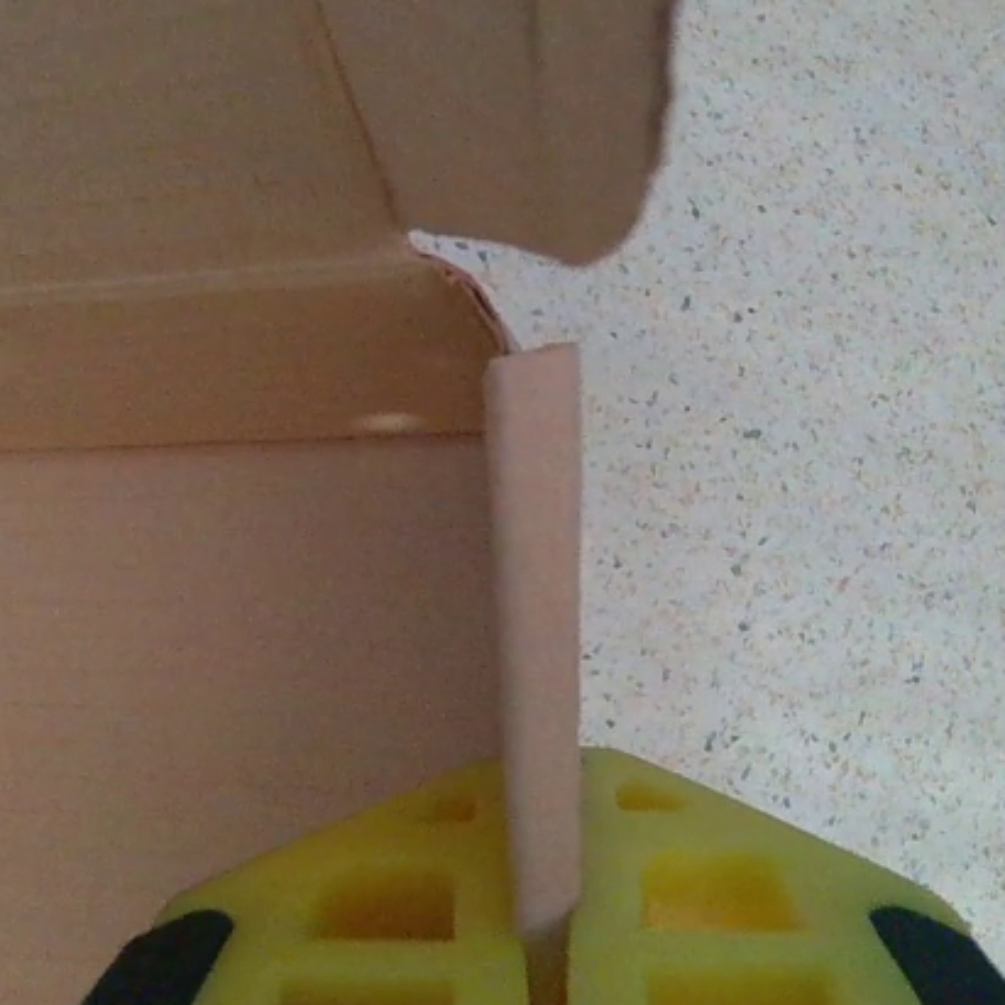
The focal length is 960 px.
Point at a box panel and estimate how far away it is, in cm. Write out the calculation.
Position in the image: (534, 588)
Edges: (530, 354), (546, 930)
Apparent span = √((546 − 530)² + (930 − 354)²) = 576 px
True span ≈ 3.9 cm
Distance = focal length × true span / apparent span = 960 × 3.9 / 576 = 6.5 cm
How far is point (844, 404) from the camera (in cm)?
32.9
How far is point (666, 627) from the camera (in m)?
0.283
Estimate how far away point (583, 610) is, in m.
0.272
